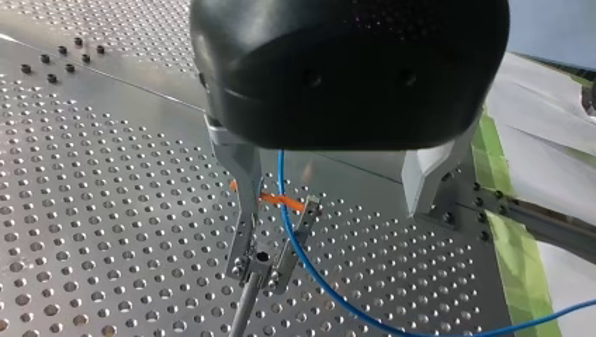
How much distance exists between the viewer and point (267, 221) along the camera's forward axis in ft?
1.294

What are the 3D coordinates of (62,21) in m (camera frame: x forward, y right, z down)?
(0.564, -0.317, -0.211)

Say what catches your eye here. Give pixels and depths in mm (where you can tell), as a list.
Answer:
- blue cable [281,180]
- clip [263,259]: 211 mm

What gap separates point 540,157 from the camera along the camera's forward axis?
64.8 centimetres

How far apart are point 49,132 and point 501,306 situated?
1.479 feet

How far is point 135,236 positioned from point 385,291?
0.701 feet

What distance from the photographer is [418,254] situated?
0.415m

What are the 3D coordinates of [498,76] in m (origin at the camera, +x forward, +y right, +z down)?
(0.881, 0.401, -0.216)

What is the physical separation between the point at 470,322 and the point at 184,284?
0.242 metres

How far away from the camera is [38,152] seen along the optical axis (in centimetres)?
38.2

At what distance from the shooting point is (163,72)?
0.539 metres

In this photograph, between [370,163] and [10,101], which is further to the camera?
[370,163]

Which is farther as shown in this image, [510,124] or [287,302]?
[510,124]

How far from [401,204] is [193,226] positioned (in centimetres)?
22.6

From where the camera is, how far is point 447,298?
384 millimetres

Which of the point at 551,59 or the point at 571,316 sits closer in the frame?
the point at 571,316

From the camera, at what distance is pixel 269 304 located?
1.079ft

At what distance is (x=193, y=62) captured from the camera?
57.8cm
